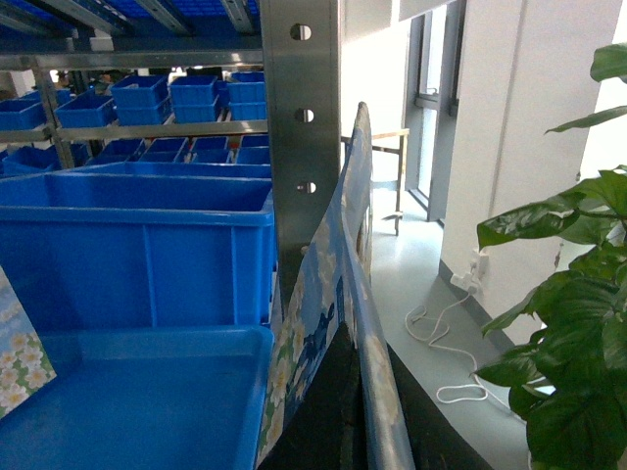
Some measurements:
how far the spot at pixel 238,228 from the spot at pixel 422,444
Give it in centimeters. The spot at pixel 238,228 and the spot at pixel 422,444 are 39.8 centimeters apart.
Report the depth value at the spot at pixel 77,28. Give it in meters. The spot at pixel 77,28 appears at a camera distance of 0.856 meters.
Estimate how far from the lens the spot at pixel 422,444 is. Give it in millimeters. In this image, the depth of the spot at pixel 422,444 is roughly 62 millimeters.
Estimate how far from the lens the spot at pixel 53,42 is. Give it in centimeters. Along the camera's viewing axis, the spot at pixel 53,42 is 85.3 centimeters out.
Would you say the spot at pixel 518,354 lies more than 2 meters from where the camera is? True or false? false
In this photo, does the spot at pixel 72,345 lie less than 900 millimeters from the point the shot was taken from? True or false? true
